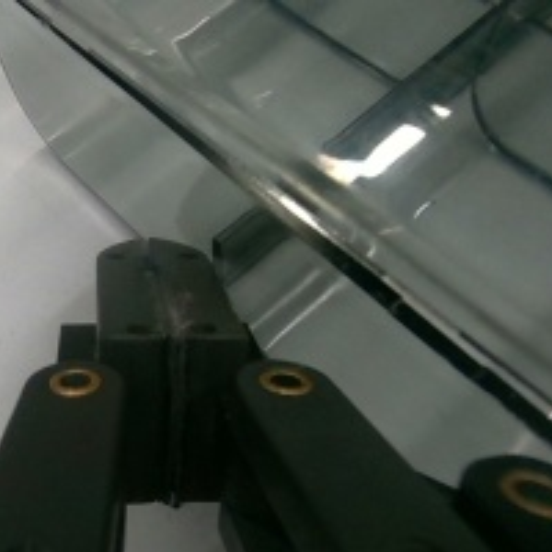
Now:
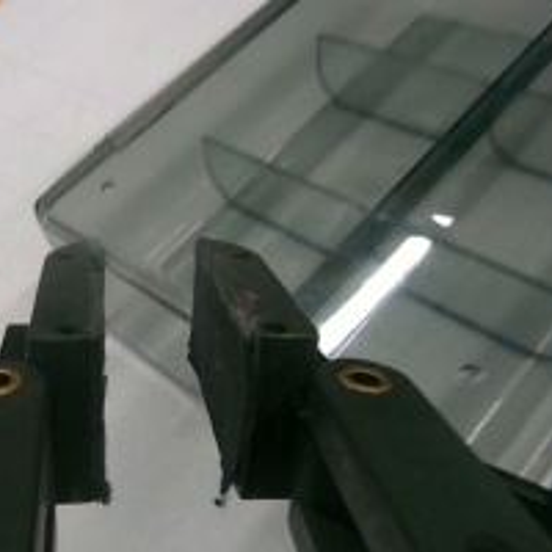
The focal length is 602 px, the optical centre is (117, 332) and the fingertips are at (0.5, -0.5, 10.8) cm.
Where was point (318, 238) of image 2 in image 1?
[385, 60]
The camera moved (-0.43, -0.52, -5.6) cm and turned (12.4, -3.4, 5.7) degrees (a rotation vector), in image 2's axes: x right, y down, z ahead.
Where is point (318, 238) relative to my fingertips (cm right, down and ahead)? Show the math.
Match in image 1: (385, 60)
Lens distortion: small
With the camera's turn undone = (385, 60) rotated by (-12.4, 3.4, -5.7) degrees = (386, 175)
Parallax in x = 386 - 318 = 68 px
Pixels from centre = 386 - 117 = 269 px
Depth = (focal length * move right - pixels from centre * move ahead) / parallax = (602 * (-0.43) - 269 * (-5.6)) / 68 = (-258.86 - (-1506.4)) / 68 = 1247.54 / 68 = 18.3 cm
Right of the camera = (x - centre x) * depth / focal length = (318 - 117) * 18.3 / 602 = 6.1 cm
Down from the camera = (y - centre y) * depth / focal length = (238 - 332) * 18.3 / 602 = -2.9 cm
From the fingertips = (right, down, depth) - fingertips = (6.1, -2.9, 18.3) - (0.5, -0.5, 10.8) = (5.6, -2.4, 7.5) cm
Would closing now pinch that exact spot? no
